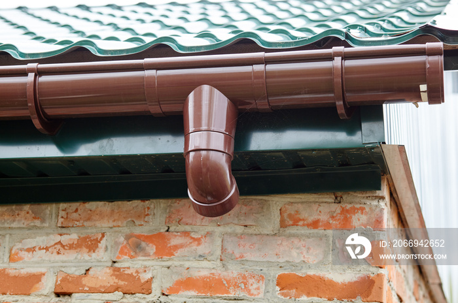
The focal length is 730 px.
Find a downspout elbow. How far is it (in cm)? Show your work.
Position in the image: (209, 151)
Edges: (207, 85), (213, 216)
Apparent size = √((213 − 207)² + (216 − 85)²) = 131 px
Actual size ≈ 24.8 cm
Distance = focal length × actual size / apparent size = 730 × 24.8 / 131 = 138.2 cm
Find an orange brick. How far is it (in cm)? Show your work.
Position in the image: (274, 249)
Edges: (223, 247), (326, 249)
Apparent size = √((326 − 223)² + (249 − 247)²) = 103 px
Actual size ≈ 22.9 cm
Distance = focal length × actual size / apparent size = 730 × 22.9 / 103 = 162.3 cm
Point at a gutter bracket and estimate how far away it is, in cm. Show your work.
Position in the image: (340, 83)
Edges: (335, 46), (344, 119)
Apparent size = √((344 − 335)² + (119 − 46)²) = 74 px
Actual size ≈ 13.8 cm
Distance = focal length × actual size / apparent size = 730 × 13.8 / 74 = 136.1 cm
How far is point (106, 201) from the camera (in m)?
1.719
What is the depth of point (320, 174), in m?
1.612
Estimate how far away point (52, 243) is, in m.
1.701
